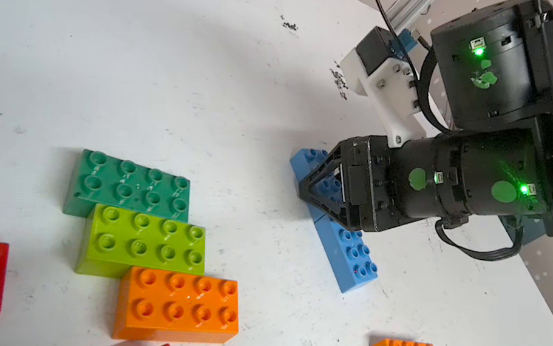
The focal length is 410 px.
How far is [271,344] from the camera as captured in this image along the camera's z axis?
28.5 centimetres

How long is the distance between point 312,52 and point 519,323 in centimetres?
44.2

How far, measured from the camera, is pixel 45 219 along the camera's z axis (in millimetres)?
252

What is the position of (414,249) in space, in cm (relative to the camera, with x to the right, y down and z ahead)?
(15.9, 8.1, 44.4)

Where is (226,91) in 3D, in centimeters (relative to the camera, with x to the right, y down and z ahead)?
(-4.2, -7.0, 39.7)

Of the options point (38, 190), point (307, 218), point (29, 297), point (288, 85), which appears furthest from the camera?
point (288, 85)

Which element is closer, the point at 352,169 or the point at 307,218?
the point at 352,169

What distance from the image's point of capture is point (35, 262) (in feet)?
0.782

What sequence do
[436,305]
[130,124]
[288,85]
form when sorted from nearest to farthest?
[130,124], [436,305], [288,85]

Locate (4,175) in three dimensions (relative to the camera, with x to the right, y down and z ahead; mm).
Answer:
(-141, 1, 254)

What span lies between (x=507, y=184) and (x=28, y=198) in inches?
10.76

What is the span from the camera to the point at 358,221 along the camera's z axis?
0.310 m

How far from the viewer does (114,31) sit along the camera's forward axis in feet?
1.169

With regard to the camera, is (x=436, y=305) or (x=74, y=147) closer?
(x=74, y=147)

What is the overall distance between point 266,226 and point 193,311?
105 millimetres

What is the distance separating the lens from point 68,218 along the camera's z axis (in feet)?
0.849

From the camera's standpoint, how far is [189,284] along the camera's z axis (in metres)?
0.255

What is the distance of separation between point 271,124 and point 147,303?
217 mm

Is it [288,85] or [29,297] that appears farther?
[288,85]

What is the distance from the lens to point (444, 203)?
0.266m

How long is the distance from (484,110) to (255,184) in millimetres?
197

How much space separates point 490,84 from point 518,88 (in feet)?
0.052

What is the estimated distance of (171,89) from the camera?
359mm
